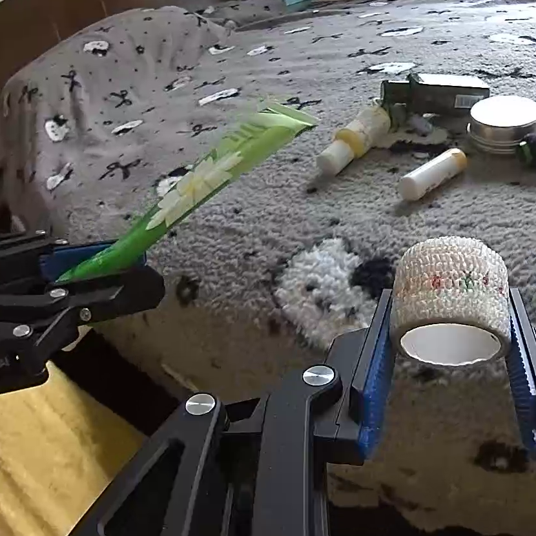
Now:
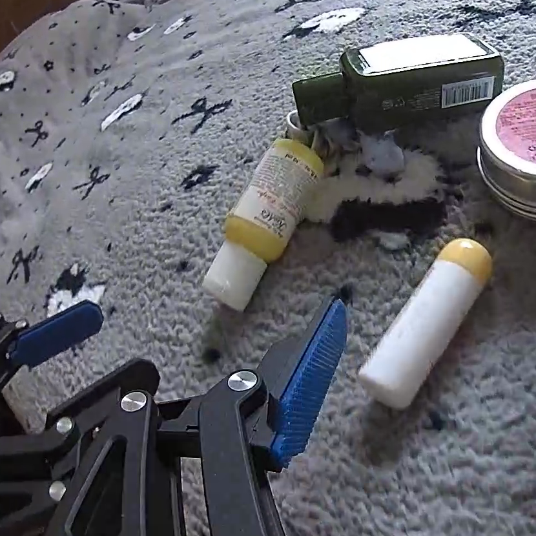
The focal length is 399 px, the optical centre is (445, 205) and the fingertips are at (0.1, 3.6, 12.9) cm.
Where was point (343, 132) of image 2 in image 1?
[402, 114]
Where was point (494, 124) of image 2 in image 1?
[478, 110]
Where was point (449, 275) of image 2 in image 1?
[446, 156]
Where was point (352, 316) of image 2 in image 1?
[396, 177]
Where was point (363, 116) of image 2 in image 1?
[415, 103]
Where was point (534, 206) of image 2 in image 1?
[491, 142]
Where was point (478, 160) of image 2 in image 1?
[469, 128]
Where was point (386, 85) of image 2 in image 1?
[429, 89]
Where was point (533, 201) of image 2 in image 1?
[490, 139]
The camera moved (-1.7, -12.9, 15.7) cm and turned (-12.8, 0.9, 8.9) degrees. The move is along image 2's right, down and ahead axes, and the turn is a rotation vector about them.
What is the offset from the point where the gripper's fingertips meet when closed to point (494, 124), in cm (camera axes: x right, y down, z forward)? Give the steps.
In image 1: (478, 110)
Lens distortion: small
Corrected for the turn = (478, 110) rotated by (12.8, -0.9, -8.9) degrees = (451, 5)
Parallax in y = 5 − 124 = -119 px
Pixels from centre = 5 − 205 = -200 px
Depth = (focal length × move down − pixels from centre × move ahead) ÷ parallax = (399 × (-12.9) − (-200) × 15.7) ÷ (-119) = (-5147.1 − (-3140)) ÷ (-119) = -2007.1 ÷ (-119) = 16.9 cm
Right of the camera = (x − centre x) × depth ÷ focal length = (494 − 445) × 16.9 ÷ 399 = 2.1 cm
Down from the camera = (y − centre y) × depth ÷ focal length = (124 − 205) × 16.9 ÷ 399 = -3.4 cm
From the fingertips = (right, down, depth) − fingertips = (2.1, -3.4, 16.9) − (0.1, 3.6, 12.9) = (2.0, -7.0, 4.0) cm
Between the fingers? no
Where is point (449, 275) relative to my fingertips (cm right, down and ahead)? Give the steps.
In image 1: (446, 156)
Lens distortion: small
Corrected for the turn = (446, 156) rotated by (12.8, -0.9, -8.9) degrees = (424, 63)
Parallax in y = 63 − 275 = -212 px
Pixels from centre = 63 − 205 = -142 px
Depth = (focal length × move down − pixels from centre × move ahead) ÷ parallax = (399 × (-12.9) − (-142) × 15.7) ÷ (-212) = (-5147.1 − (-2229.4)) ÷ (-212) = -2917.7 ÷ (-212) = 13.8 cm
Right of the camera = (x − centre x) × depth ÷ focal length = (449 − 445) × 13.8 ÷ 399 = 0.1 cm
Down from the camera = (y − centre y) × depth ÷ focal length = (275 − 205) × 13.8 ÷ 399 = 2.4 cm
From the fingertips = (right, down, depth) − fingertips = (0.1, 2.4, 13.8) − (0.1, 3.6, 12.9) = (0.0, -1.2, 0.9) cm
Between the fingers? maybe
